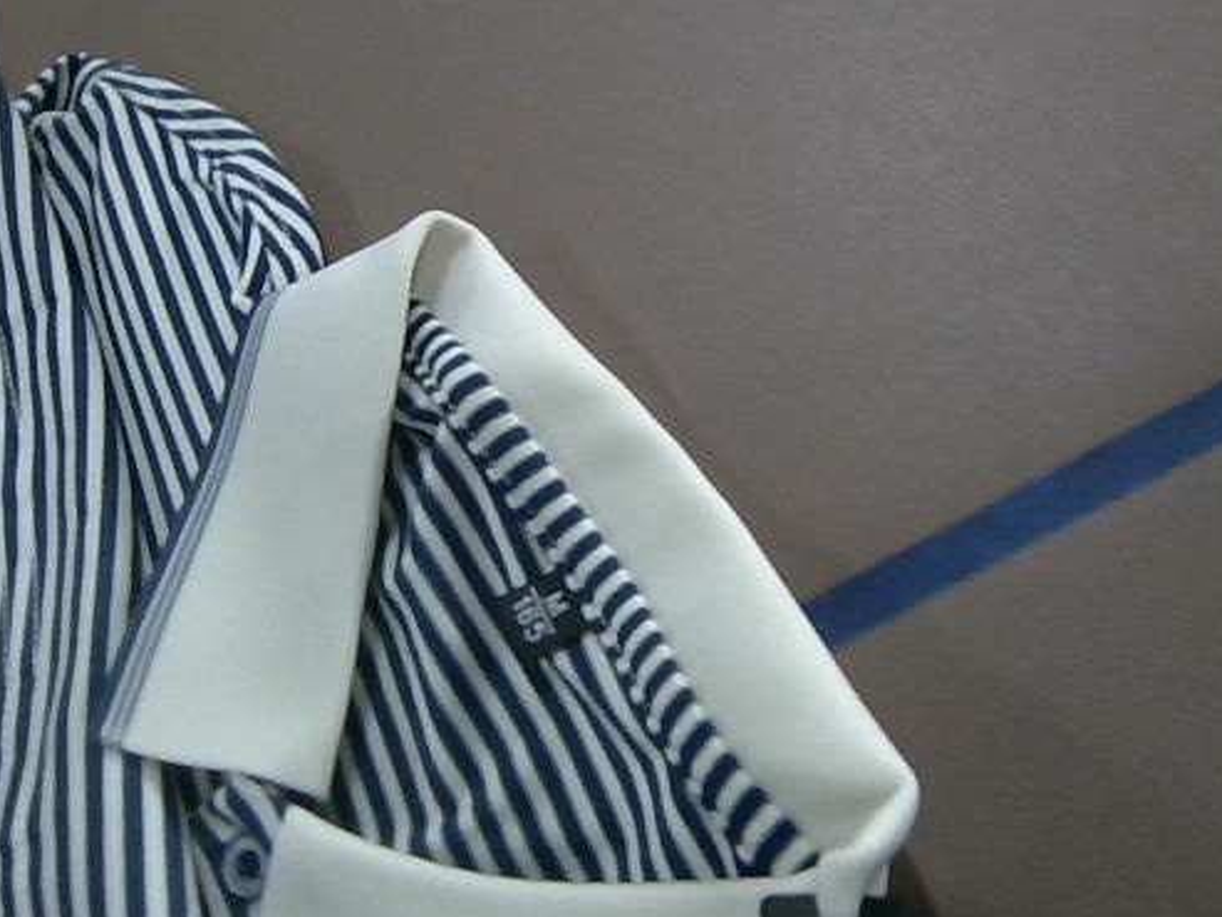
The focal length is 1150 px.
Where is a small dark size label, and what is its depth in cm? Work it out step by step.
Position in the image: (541, 615)
Opposite edges: (521, 585), (559, 649)
Size in pixels = sqrt((559 - 521)**2 + (649 - 585)**2) = 74 px
Physical size ~ 1.3 cm
Distance from the camera = focal length * physical size / size in pixels = 1150 * 1.3 / 74 = 20.2 cm
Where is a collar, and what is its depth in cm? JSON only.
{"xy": [231, 672], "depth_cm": 20.6}
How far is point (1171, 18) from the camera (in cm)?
23.6
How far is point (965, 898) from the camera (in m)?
0.177
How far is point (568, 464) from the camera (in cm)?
20.8
